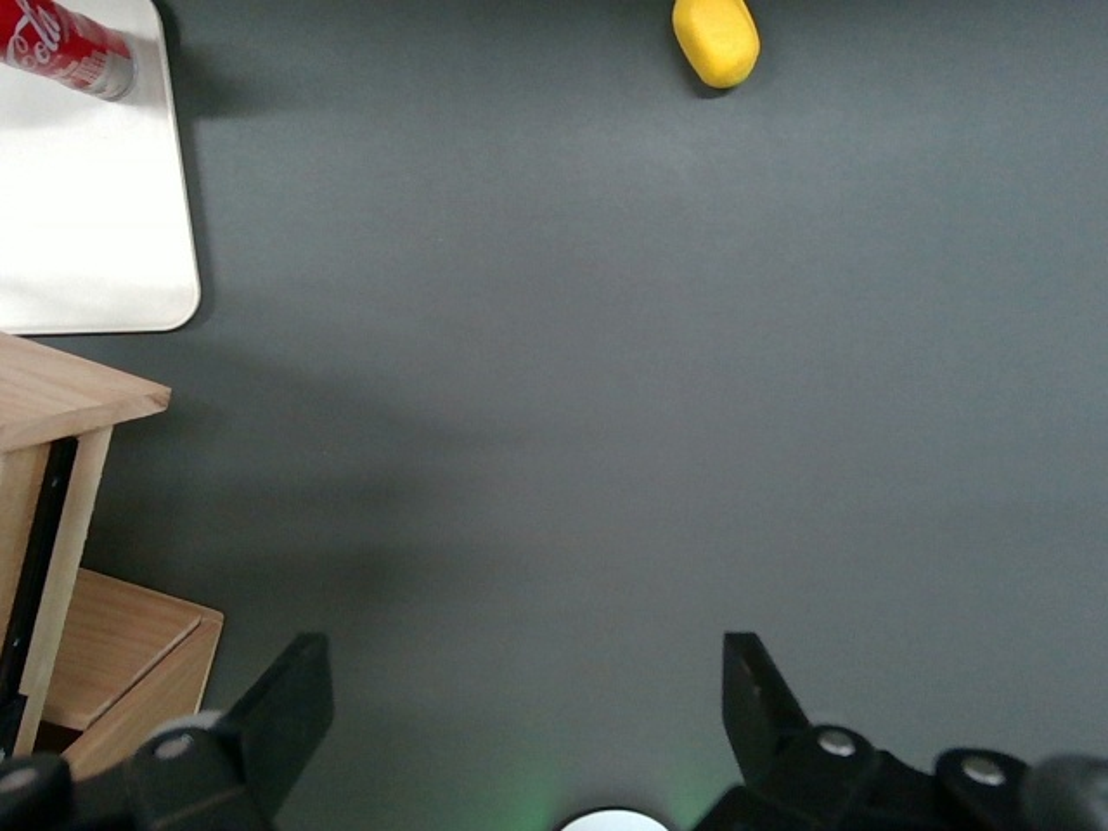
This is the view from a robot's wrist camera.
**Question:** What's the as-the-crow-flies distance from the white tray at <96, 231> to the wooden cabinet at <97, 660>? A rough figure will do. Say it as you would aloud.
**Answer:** Thirty-five centimetres.

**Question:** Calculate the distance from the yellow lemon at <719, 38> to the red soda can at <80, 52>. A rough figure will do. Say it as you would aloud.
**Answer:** Forty-six centimetres.

